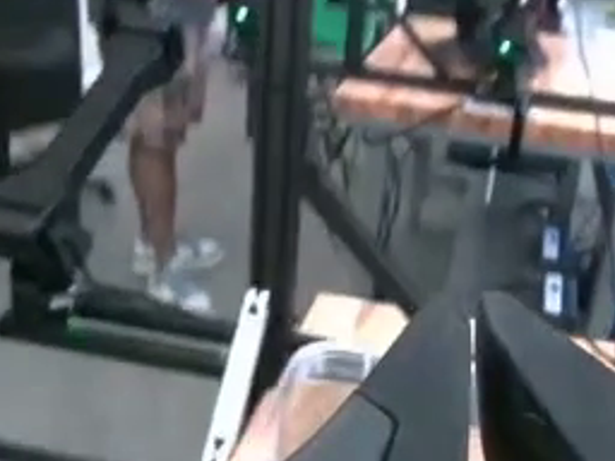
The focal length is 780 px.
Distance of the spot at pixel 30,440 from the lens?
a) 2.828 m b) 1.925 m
b) 1.925 m
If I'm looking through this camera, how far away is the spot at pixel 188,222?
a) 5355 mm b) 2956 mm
b) 2956 mm
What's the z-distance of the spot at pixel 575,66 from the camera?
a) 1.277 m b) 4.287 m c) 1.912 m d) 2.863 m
c) 1.912 m
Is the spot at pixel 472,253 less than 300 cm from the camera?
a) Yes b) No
a) Yes
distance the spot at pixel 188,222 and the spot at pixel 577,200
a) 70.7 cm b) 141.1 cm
b) 141.1 cm
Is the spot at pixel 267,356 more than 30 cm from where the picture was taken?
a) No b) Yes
b) Yes
